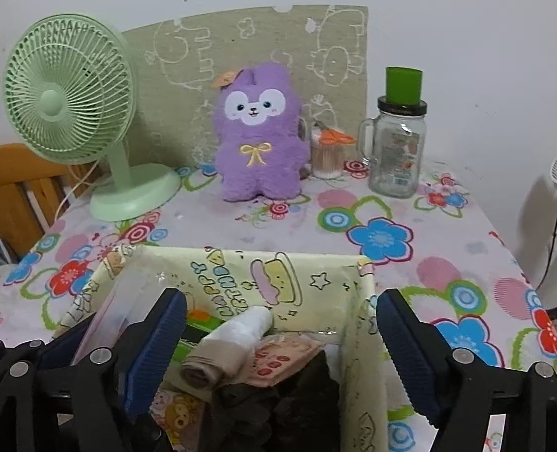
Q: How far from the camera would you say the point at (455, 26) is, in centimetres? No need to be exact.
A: Roughly 39 centimetres.
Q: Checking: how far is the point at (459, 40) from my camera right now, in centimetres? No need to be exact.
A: Roughly 40 centimetres.
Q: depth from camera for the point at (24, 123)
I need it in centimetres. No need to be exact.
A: Roughly 30 centimetres.
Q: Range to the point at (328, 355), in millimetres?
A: Roughly 226 millimetres.
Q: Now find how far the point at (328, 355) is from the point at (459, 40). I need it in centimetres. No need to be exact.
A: Roughly 54 centimetres.
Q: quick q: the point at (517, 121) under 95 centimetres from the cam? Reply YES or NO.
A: YES.
